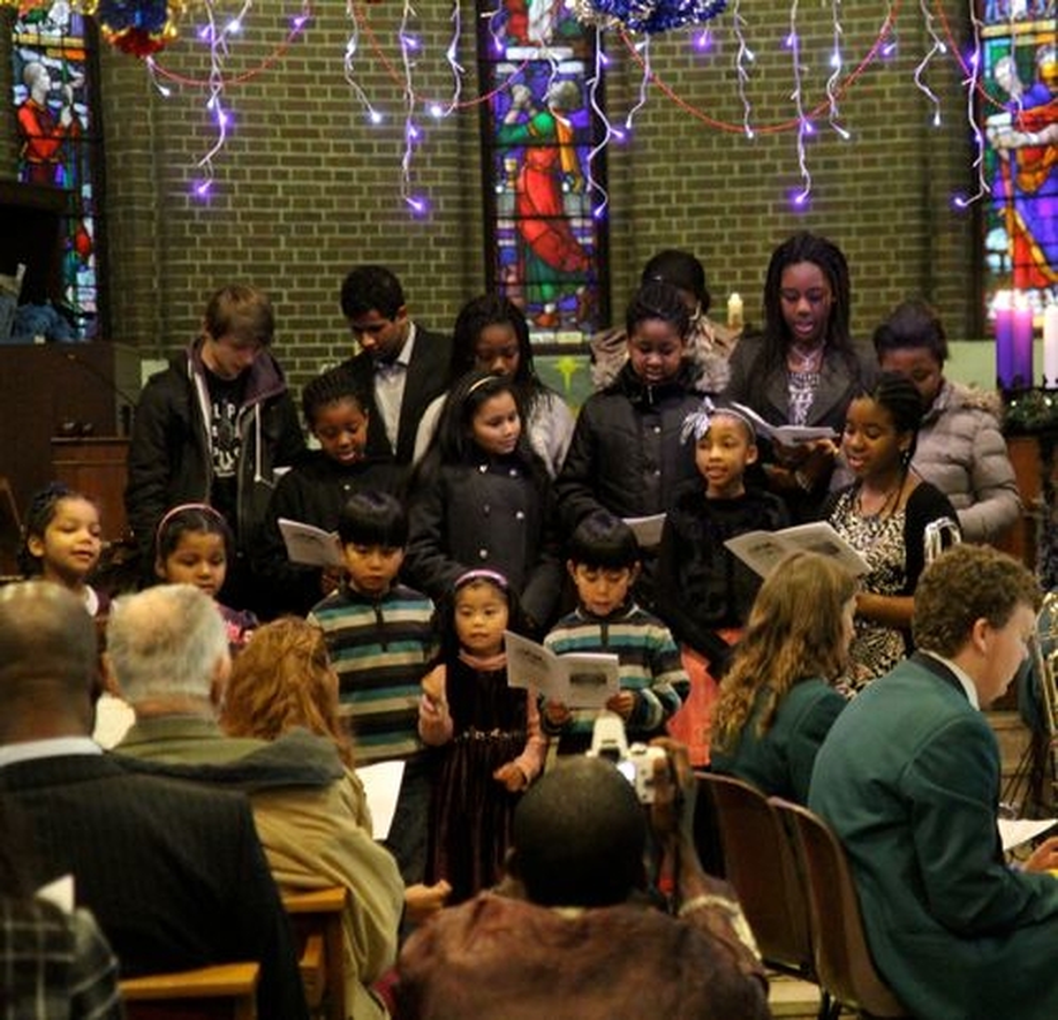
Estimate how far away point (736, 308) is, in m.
10.352
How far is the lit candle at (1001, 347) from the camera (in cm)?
940.6
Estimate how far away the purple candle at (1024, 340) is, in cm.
943.0
